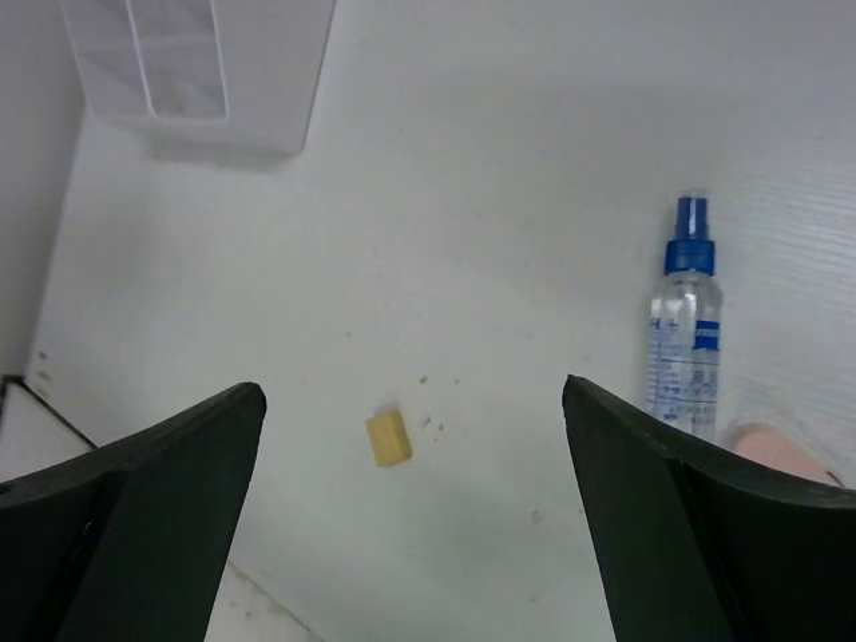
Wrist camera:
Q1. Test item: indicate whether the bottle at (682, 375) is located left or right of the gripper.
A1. right

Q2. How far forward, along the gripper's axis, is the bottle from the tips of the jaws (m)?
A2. 0.056 meters

